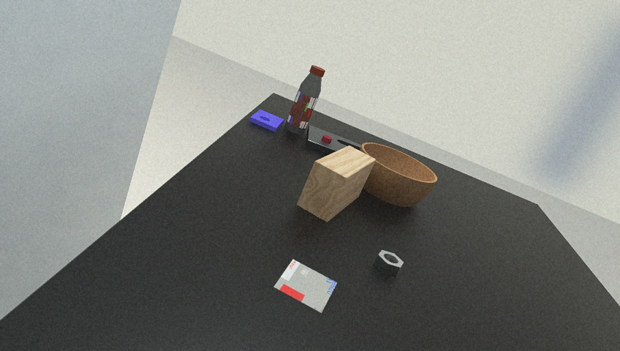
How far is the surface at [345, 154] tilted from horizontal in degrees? 0°.
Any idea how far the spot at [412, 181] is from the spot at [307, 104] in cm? 28.9 centimeters.
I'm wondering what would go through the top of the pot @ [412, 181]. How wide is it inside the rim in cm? 14.1 centimeters.
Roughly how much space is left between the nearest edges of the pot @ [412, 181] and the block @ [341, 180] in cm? 2.9 centimeters.
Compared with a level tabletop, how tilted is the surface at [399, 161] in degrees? 84°.
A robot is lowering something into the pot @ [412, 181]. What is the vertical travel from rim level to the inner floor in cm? 5.2 centimeters.
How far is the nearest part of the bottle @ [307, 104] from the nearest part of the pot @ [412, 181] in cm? 15.0 centimeters.
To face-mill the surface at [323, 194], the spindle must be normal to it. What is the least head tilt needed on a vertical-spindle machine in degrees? 90°.
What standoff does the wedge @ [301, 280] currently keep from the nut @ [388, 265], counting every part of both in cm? 9.8 centimeters.
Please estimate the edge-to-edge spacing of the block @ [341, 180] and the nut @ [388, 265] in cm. 9.1 centimeters.
